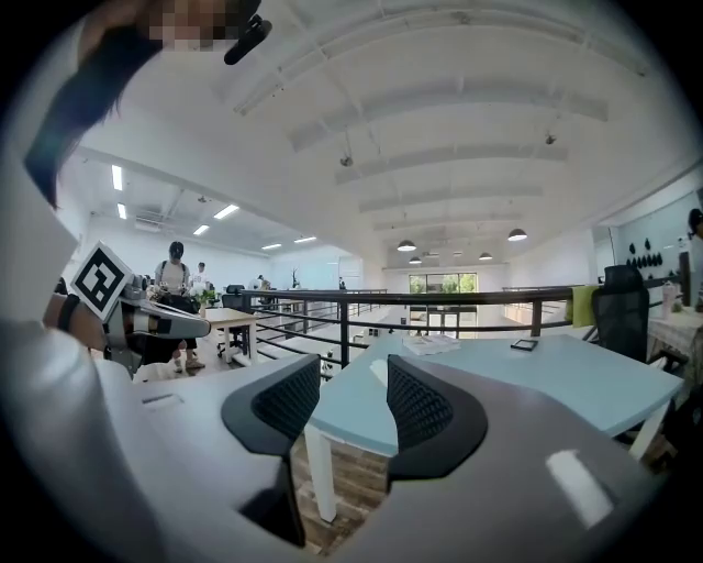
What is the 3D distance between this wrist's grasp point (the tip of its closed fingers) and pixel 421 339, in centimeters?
80.8

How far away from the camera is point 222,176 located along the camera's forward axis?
1495mm

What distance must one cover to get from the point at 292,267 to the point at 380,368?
6268mm

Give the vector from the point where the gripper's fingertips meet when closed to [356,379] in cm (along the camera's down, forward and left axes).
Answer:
(28.8, 37.2, -1.9)

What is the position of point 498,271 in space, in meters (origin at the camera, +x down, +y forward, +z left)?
(-0.128, 5.149, -5.622)

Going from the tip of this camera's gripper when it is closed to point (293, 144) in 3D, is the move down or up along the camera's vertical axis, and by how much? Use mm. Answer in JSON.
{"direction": "up", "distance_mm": 2422}

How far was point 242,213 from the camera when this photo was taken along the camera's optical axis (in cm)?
462.8

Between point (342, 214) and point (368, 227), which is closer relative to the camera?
point (342, 214)

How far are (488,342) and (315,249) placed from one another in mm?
6083

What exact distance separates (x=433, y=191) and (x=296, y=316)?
15.259 ft

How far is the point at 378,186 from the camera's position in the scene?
3994mm

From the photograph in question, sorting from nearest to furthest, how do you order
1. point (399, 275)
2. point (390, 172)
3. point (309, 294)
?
1. point (309, 294)
2. point (390, 172)
3. point (399, 275)

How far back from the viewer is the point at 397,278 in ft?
22.922

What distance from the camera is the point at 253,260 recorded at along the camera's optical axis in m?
6.382

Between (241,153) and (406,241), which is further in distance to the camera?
(406,241)

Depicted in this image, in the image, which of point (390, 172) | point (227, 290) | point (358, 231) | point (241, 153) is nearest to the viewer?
point (241, 153)

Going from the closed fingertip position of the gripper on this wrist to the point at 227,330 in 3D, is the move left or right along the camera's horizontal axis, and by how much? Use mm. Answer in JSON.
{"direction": "left", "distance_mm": 1621}

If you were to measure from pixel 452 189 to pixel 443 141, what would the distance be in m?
1.724

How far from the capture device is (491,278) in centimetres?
523.9

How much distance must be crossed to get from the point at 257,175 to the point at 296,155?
1025mm

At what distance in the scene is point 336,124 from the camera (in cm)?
208.2

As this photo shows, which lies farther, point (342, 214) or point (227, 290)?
point (342, 214)

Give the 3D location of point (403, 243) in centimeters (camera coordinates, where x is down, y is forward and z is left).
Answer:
(-83.6, 430.9, -138.0)

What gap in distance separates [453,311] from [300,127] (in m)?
8.201

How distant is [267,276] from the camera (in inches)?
267.03

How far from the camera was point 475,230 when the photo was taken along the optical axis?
5.191 metres

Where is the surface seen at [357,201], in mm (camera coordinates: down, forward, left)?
(-2220, 4788, -148)
